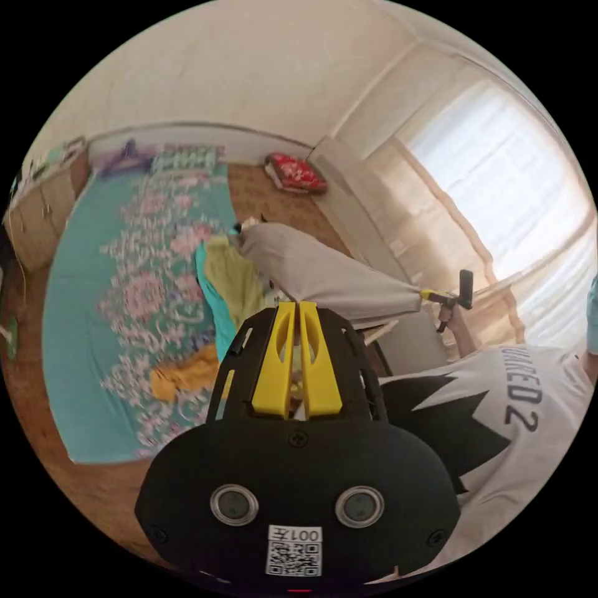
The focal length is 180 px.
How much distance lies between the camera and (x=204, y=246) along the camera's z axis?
0.764 metres

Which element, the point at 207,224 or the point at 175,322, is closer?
the point at 175,322

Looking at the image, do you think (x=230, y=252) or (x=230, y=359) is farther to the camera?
(x=230, y=252)

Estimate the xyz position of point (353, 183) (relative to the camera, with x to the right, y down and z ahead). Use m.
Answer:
(0.453, -1.073, 1.326)

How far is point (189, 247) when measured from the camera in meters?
0.741

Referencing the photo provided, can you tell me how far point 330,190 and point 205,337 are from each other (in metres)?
1.636

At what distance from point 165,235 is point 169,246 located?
0.093m

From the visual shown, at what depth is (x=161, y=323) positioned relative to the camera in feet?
1.788

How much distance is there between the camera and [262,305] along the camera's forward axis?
64.8 cm

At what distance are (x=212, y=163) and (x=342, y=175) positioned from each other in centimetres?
115.1

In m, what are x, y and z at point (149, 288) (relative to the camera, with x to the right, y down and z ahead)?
(-0.647, -0.060, 0.570)

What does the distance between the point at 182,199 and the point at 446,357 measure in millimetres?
2140

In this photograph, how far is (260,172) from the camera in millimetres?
1375

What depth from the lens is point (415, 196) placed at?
1023 millimetres

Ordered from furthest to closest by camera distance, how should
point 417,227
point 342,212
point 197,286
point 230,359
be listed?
1. point 342,212
2. point 417,227
3. point 197,286
4. point 230,359

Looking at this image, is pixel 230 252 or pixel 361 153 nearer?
pixel 230 252

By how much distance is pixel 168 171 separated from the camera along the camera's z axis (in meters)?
0.834

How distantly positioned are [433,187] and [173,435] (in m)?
1.986

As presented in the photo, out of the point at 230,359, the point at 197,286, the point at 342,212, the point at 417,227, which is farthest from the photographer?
the point at 342,212

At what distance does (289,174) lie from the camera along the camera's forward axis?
1285mm

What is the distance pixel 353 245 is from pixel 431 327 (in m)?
0.925

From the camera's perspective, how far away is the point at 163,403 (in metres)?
0.428

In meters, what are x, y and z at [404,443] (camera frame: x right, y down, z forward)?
(0.035, 0.048, 0.042)
